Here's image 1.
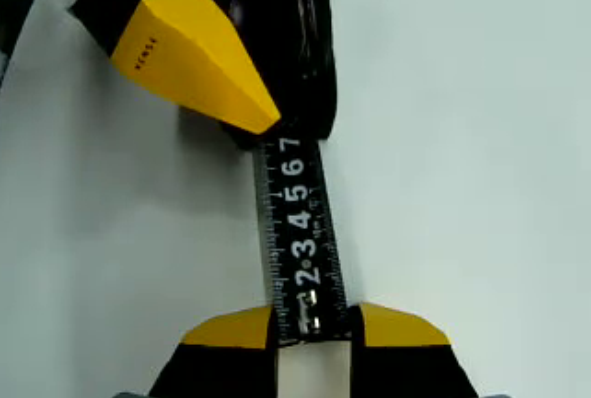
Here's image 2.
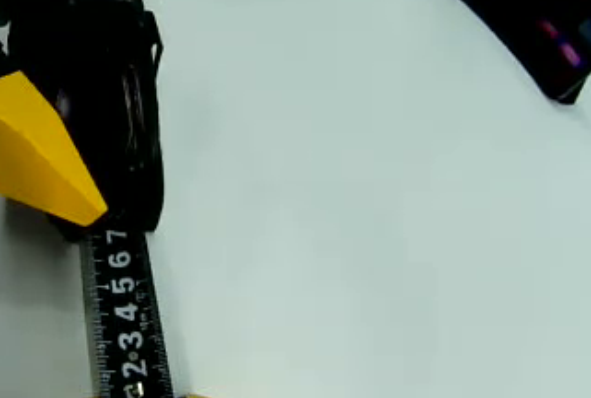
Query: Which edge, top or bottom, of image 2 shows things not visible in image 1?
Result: Top.
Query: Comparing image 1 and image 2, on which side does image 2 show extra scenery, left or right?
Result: Right.
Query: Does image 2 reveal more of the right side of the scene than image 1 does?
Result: Yes.
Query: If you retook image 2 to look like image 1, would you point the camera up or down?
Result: Down.
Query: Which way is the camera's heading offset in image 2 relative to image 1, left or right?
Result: Right.
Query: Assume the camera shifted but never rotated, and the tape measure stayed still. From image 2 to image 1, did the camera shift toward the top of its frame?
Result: No.
